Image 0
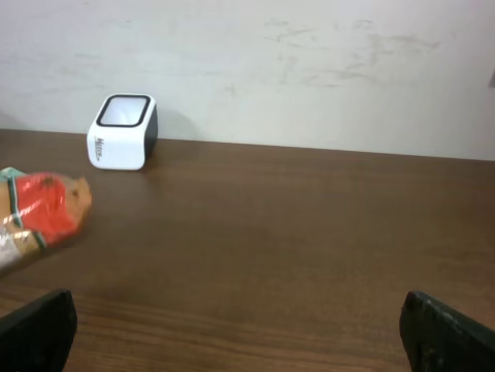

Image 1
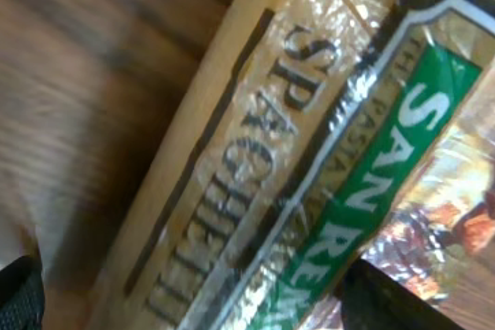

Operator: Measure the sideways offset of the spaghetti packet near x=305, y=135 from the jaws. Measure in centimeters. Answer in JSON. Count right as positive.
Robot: {"right_cm": 1.9}
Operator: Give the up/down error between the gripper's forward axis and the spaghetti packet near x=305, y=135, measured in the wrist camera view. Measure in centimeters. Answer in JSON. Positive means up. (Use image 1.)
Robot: {"up_cm": 3.9}
